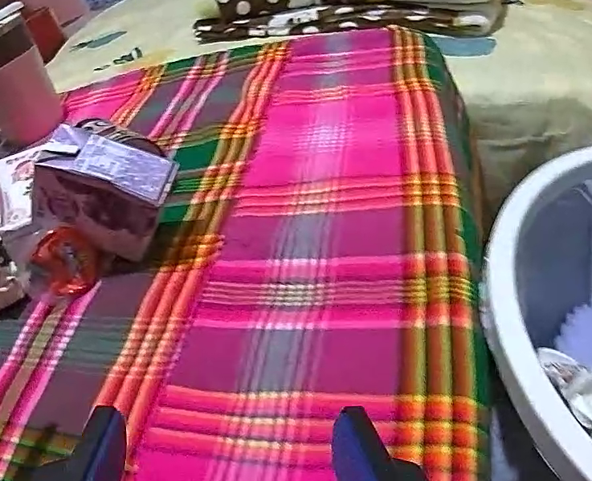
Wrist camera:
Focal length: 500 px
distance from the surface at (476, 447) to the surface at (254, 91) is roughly 13.1 inches
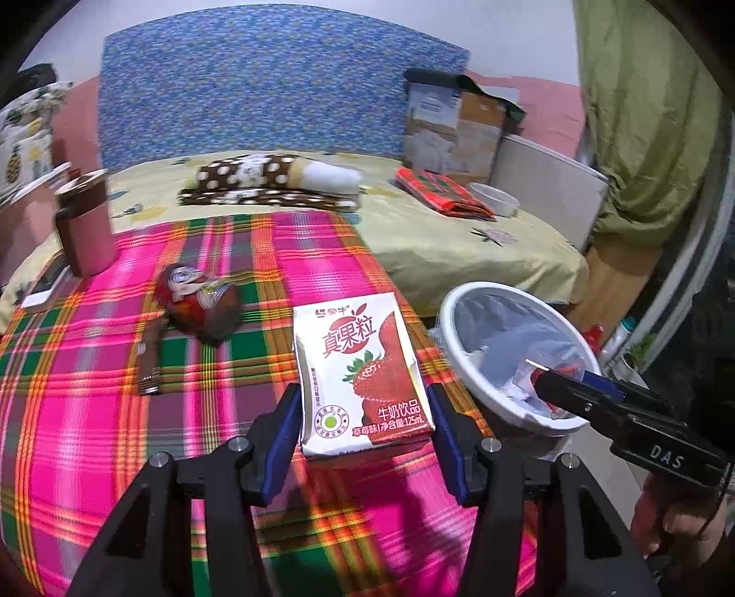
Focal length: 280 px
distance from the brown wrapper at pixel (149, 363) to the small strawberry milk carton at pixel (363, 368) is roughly 7.6 inches
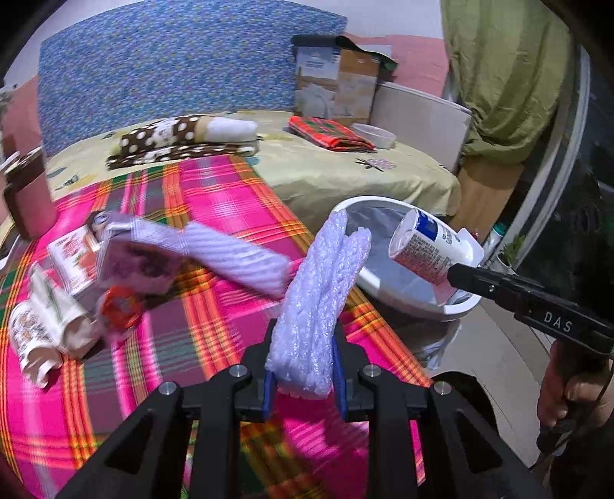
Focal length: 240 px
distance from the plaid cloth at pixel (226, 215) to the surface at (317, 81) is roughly 46.0 inches
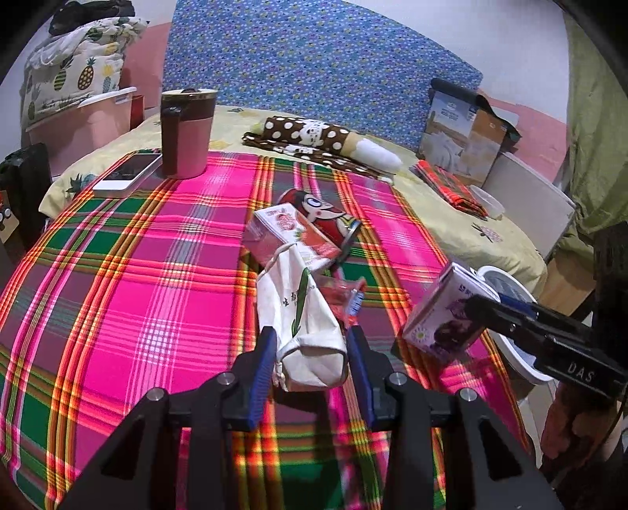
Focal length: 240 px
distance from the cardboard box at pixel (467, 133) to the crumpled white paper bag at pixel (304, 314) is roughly 51.4 inches
